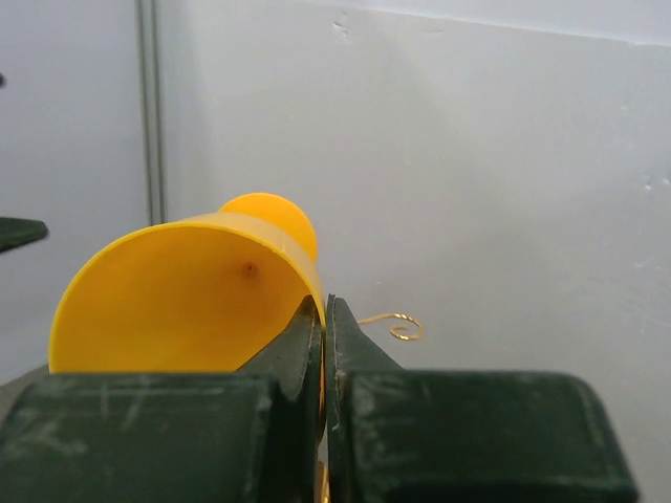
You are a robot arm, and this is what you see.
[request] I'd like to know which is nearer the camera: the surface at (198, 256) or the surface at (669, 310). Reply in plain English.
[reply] The surface at (198, 256) is the nearer one.
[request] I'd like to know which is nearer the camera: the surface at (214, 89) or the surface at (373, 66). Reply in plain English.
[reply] The surface at (373, 66) is the nearer one.
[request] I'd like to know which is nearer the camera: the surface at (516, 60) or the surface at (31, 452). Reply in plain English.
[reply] The surface at (31, 452) is the nearer one.
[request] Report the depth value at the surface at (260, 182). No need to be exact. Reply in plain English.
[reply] I'd say 27 inches.
